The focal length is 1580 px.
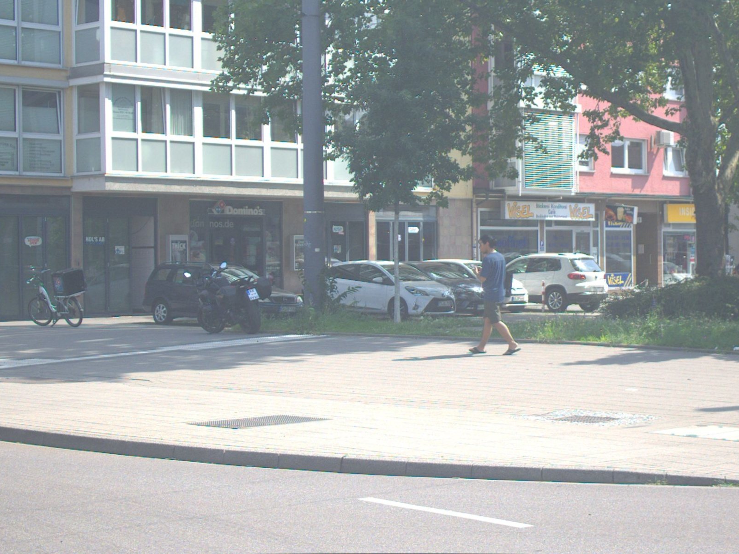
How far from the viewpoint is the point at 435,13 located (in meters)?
32.3

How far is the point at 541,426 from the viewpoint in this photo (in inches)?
545

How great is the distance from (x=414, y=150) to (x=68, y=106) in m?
13.9

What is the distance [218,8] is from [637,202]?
790 inches

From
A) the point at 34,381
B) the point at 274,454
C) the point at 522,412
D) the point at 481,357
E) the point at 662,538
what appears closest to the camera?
the point at 662,538

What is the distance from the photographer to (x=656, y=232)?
59154mm

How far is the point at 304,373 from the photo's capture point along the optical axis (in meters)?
19.6

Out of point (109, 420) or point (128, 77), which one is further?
point (128, 77)

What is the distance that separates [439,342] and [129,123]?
17.7 meters

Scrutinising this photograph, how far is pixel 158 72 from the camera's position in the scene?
3949cm

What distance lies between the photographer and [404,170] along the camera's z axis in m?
27.9

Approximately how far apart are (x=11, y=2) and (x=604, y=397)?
25775mm

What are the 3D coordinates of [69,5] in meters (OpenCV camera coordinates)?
(-7.50, -6.75, 39.57)

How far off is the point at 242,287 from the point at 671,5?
32.4 feet

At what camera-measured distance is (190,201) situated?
42.3 metres

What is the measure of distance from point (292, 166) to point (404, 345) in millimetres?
20356

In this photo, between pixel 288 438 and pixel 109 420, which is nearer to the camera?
pixel 288 438

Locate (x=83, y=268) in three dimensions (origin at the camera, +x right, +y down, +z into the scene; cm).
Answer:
(-621, -17, 3436)

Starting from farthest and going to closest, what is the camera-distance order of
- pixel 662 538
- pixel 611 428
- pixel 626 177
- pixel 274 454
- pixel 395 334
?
pixel 626 177, pixel 395 334, pixel 611 428, pixel 274 454, pixel 662 538

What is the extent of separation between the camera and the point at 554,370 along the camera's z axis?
1905 centimetres

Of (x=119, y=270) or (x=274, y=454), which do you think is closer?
(x=274, y=454)

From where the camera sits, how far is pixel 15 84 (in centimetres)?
3848

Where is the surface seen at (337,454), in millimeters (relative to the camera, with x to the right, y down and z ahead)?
(-238, 1305, 11721)
